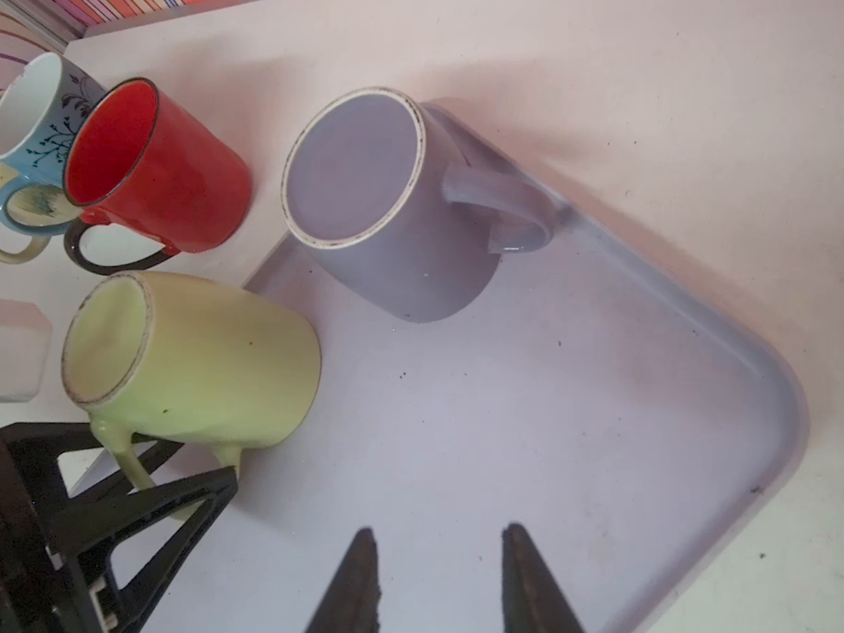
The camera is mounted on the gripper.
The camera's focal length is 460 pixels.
Suppose the picture is shown in a mirror. Does the blue mug @ column 45, row 105 then appear on the right?
yes
Would shifting the gripper to the right, as the camera sees it, shrink its sideways misalignment with the red mug @ column 156, row 177?
no
If only the gripper can be moved, which way, right or left, should it go in the camera image to line up with the blue mug @ column 45, row 105?
left
